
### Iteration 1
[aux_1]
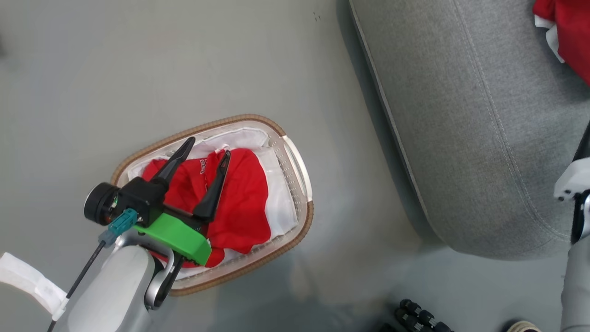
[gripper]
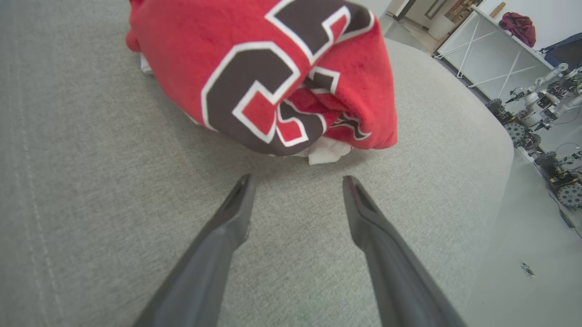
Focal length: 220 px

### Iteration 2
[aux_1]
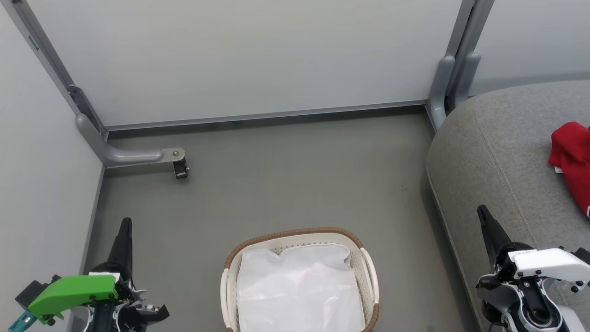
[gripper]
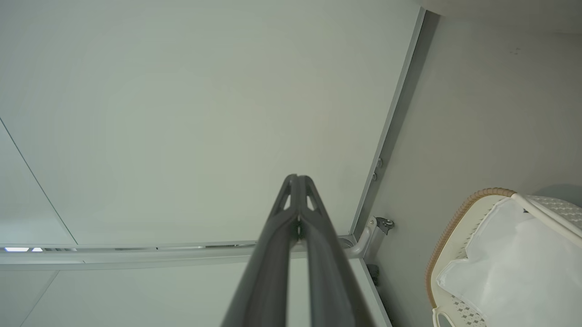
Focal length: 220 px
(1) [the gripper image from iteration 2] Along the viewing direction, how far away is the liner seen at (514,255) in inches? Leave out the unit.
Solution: 14.7
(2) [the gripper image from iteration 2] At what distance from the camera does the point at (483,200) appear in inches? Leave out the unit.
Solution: 14.0
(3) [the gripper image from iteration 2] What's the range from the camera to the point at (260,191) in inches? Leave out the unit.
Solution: 33.1
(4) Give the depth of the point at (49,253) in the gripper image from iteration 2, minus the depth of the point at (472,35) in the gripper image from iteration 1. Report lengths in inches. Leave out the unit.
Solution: -84.3
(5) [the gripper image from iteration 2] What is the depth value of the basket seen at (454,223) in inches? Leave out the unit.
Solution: 15.7
